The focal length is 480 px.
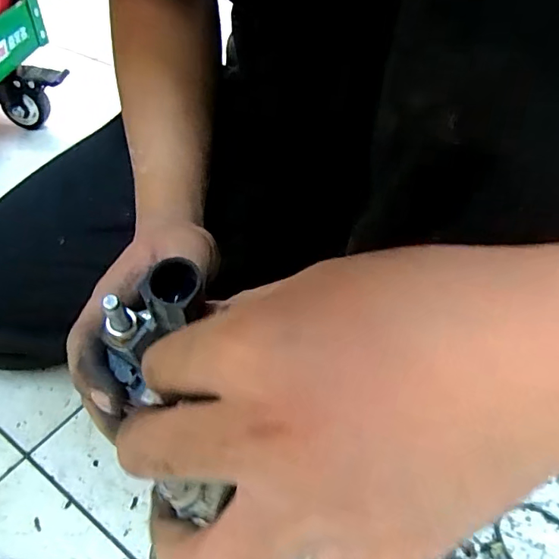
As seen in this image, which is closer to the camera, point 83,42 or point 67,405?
point 67,405

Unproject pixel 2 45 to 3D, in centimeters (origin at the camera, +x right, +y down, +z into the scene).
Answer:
(-38.6, -32.1, 64.8)

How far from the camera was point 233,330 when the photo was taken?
0.117 metres

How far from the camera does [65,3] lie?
3.180 ft

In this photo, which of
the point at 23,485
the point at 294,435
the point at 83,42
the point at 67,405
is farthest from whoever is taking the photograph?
the point at 83,42

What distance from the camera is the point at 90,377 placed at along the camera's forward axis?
0.616 ft

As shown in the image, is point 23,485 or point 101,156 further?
point 101,156

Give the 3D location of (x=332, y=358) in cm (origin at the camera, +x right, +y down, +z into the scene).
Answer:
(1.1, 1.9, 11.1)

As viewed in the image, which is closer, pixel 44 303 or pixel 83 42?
pixel 44 303

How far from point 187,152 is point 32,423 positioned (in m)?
0.280

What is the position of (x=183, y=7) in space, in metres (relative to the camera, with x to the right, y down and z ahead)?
(-0.072, -0.194, 0.355)

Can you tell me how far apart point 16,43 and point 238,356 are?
2.510ft

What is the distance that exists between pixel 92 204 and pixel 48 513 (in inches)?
10.52

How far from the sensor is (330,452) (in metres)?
0.107

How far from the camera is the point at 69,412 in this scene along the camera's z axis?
16.37 inches

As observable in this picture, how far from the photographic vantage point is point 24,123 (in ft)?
2.529

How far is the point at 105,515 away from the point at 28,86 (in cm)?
65.1

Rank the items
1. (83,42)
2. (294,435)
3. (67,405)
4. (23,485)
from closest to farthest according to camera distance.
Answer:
(294,435), (23,485), (67,405), (83,42)

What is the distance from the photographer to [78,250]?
1.393ft

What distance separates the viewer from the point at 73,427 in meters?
0.405

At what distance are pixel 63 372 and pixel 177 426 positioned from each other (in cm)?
38.1

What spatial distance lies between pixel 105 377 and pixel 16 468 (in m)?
0.268

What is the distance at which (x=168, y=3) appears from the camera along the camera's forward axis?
351 mm
